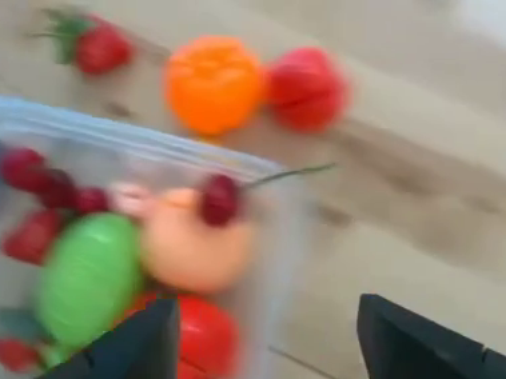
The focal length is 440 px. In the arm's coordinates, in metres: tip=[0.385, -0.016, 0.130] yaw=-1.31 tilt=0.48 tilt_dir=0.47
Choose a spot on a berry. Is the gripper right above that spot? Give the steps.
Berry: at (222, 192)
Spot straight below the gripper: (286, 298)
Offset right in the picture: about -0.031 m
Offset up in the picture: about 0.052 m
Picture right, in the arm's axes = (cos(yaw), sin(yaw)) = (cos(-1.31), sin(-1.31)) = (0.258, -0.966)
Picture up, in the arm's axes = (-sin(yaw), cos(yaw)) = (0.966, 0.258)
Move = offset right * picture right + offset up * picture up = -0.031 * (0.258, -0.966) + 0.052 * (0.966, 0.258) = (0.042, 0.043) m
New position = tip + move = (0.385, -0.016) + (0.042, 0.043) = (0.427, 0.027) m
Distance to move = sqrt(0.042^2 + 0.043^2) = 0.060 m
Lined up (within 0.02 m)? 0.060 >= 0.02, so no
